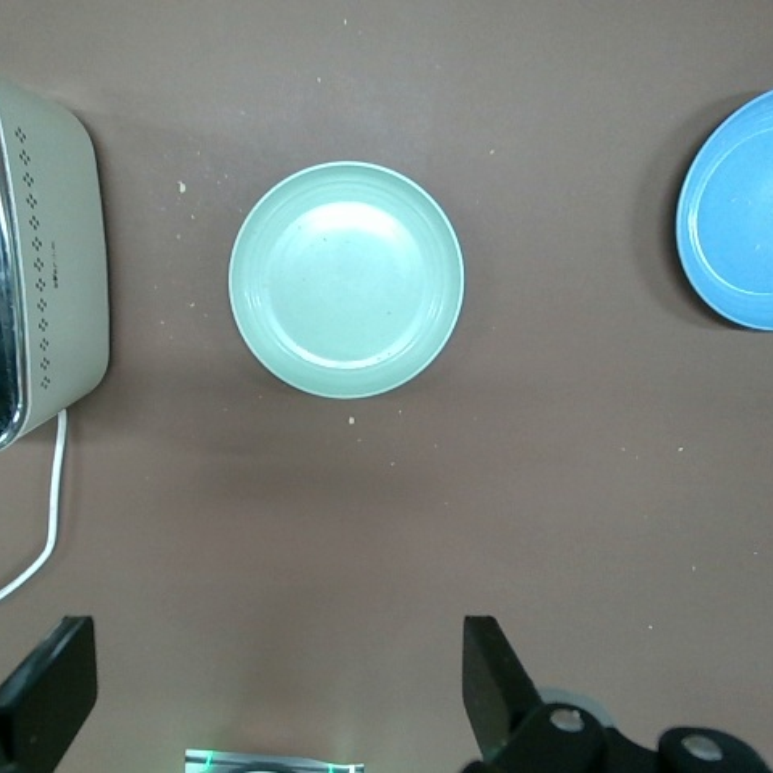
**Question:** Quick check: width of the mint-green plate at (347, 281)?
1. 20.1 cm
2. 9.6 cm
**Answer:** 1.

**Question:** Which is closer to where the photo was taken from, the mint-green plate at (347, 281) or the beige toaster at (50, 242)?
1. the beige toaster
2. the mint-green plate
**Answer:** 1.

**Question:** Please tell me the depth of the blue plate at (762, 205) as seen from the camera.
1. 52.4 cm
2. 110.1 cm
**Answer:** 1.

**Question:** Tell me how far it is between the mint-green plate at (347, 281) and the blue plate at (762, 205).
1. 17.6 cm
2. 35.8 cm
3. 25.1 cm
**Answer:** 2.

